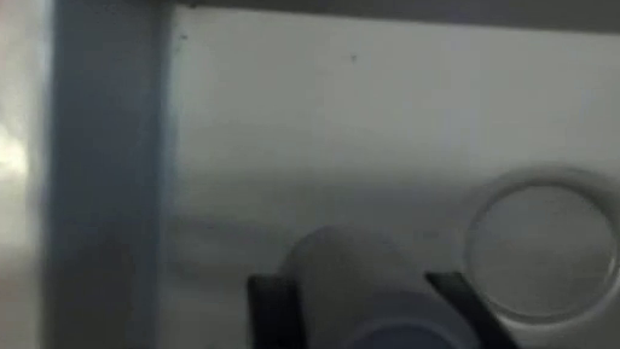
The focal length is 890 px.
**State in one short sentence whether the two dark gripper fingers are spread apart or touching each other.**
The two dark gripper fingers are spread apart.

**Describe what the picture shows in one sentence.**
A blurry close-up shows a rounded grey object between two dark gripper fingers, above a pale grey surface with a circular ring on the right and a darker vertical band on the left.

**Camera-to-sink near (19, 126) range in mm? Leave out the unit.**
180

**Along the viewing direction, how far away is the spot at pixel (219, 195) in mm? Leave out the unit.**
240

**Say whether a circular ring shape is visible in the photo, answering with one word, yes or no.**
Yes

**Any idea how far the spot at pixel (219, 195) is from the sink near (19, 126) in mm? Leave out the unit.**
72

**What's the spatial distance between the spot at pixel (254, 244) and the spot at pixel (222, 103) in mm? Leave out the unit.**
39

